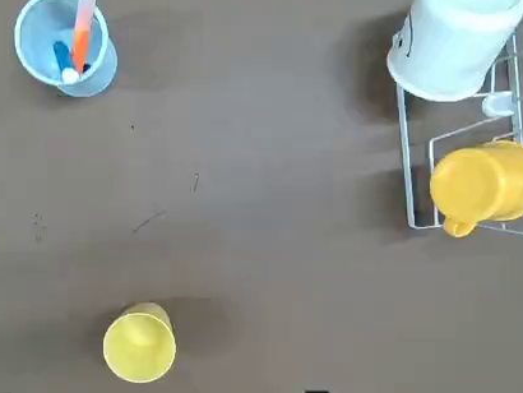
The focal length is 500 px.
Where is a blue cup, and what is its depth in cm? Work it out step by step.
Pixel: (46, 18)
Edges: (22, 9), (112, 78)
Span in the image = sqrt((112 - 22)**2 + (78 - 9)**2) = 113 px
True span ~ 11.7 cm
Distance from the camera = focal length * true span / span in the image = 500 * 11.7 / 113 = 51.8 cm
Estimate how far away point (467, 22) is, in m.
0.404
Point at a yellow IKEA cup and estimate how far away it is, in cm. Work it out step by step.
Pixel: (486, 181)
Edges: (476, 148), (499, 219)
Span in the image = sqrt((499 - 476)**2 + (219 - 148)**2) = 75 px
True span ~ 6.8 cm
Distance from the camera = focal length * true span / span in the image = 500 * 6.8 / 75 = 45.3 cm
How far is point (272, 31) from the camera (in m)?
0.559
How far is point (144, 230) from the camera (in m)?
0.586
